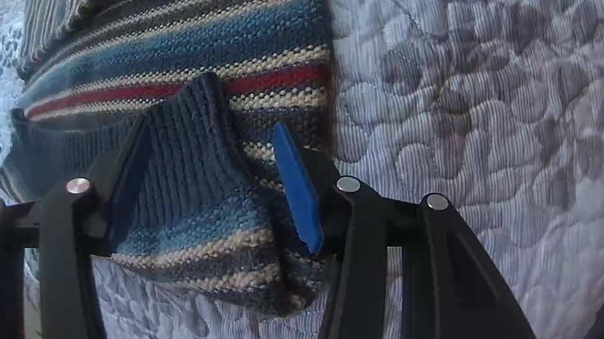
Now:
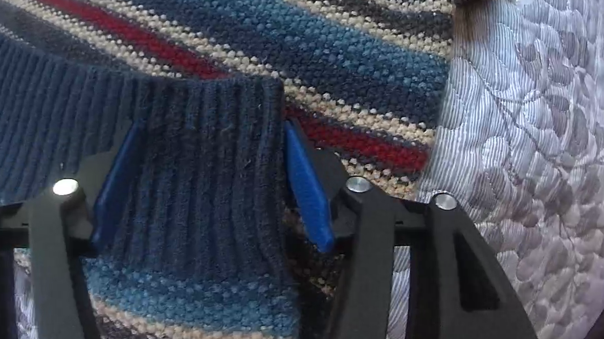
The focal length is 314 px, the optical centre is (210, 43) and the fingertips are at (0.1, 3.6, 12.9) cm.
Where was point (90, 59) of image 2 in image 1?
[122, 118]
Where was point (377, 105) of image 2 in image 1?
[275, 50]
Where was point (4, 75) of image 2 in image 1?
[82, 157]
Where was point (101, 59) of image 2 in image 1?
[127, 115]
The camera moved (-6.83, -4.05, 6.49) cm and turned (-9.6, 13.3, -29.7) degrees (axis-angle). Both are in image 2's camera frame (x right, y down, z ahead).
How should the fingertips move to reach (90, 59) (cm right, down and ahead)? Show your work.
In image 1: (122, 118)
Lens distortion: small
Corrected for the turn = (122, 118) rotated by (9.6, -13.3, 29.7) degrees = (26, -6)
Parallax in y = -6 − 59 = -65 px
Pixels from centre = -6 − 43 = -49 px
Depth = (focal length × move down − pixels from centre × move ahead) ÷ parallax = (314 × (-4.05) − (-49) × 6.49) ÷ (-65) = (-1271.7 − (-318.01)) ÷ (-65) = -953.69 ÷ (-65) = 14.7 cm
Right of the camera ≈ -5.8 cm
Down from the camera ≈ 0.8 cm
From the fingertips = (right, down, depth) − fingertips = (-5.8, 0.8, 14.7) − (0.1, 3.6, 12.9) = (-5.9, -2.8, 1.8) cm
Would the fingertips close on that exact spot? no
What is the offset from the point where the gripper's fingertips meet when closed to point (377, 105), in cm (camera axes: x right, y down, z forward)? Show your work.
In image 1: (275, 50)
Lens distortion: too large to triangulate
Depth ≈ 10.9 cm
Right of the camera ≈ 6.6 cm
Down from the camera ≈ 2.4 cm
From the fingertips = (right, down, depth) − fingertips = (6.6, 2.4, 10.9) − (0.1, 3.6, 12.9) = (6.5, -1.2, -2.0) cm
Would the fingertips close on that exact spot? no
